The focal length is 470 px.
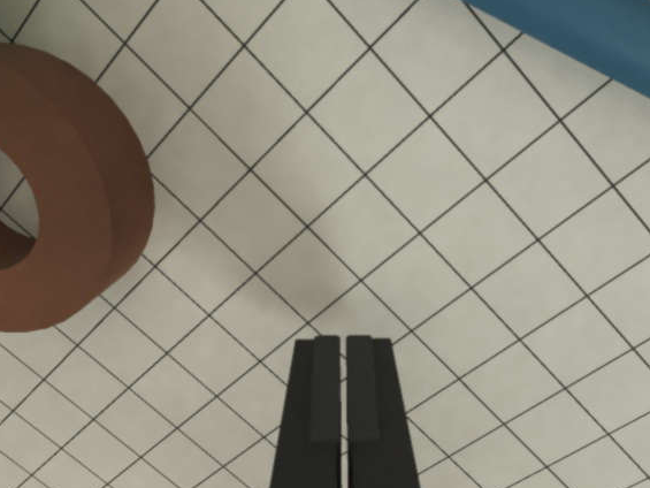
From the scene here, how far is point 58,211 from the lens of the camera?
10.0cm

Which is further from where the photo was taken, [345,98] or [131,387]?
[131,387]

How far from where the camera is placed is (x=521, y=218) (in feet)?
0.346

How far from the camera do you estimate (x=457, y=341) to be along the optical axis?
0.120 m

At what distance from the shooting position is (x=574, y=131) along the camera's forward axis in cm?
9.7

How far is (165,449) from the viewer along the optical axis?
14.9 centimetres

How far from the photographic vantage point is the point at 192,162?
0.112 metres

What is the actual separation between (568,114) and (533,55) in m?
0.014

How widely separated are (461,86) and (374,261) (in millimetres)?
44

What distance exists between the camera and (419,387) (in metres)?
0.127

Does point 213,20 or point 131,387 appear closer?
point 213,20

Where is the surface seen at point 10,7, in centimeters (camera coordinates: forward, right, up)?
(10.4, -6.9, 5.2)

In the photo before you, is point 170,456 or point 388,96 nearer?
point 388,96

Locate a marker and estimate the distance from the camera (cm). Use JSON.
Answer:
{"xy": [586, 22], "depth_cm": 7.8}

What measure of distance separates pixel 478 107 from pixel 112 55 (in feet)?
0.266

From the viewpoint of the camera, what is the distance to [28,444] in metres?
0.156

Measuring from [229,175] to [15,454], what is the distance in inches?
4.95

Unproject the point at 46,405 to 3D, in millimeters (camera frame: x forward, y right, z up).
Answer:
(149, -86, -50)
